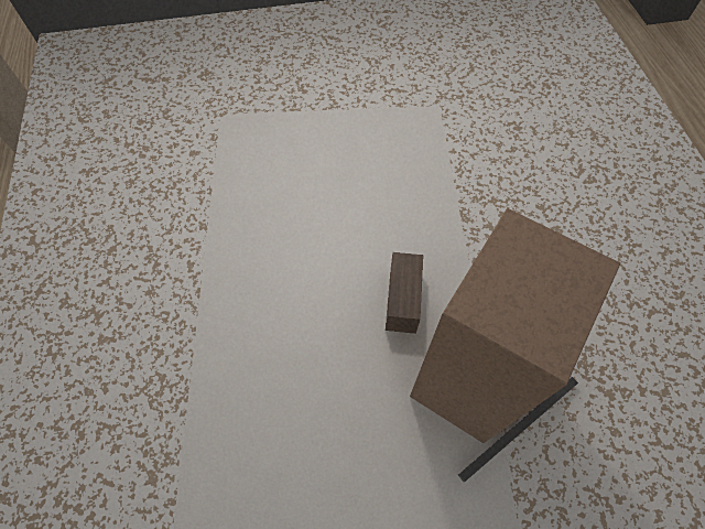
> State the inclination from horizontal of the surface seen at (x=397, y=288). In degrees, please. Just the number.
0
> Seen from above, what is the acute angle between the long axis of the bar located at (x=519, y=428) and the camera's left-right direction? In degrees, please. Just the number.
36
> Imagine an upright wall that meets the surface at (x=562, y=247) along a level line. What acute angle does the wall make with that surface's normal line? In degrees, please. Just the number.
0
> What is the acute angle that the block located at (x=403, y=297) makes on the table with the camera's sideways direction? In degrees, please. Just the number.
83
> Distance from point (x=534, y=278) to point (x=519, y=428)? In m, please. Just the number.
0.21
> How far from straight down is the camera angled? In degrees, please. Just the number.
29
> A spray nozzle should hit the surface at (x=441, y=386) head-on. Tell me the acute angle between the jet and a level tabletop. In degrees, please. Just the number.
0
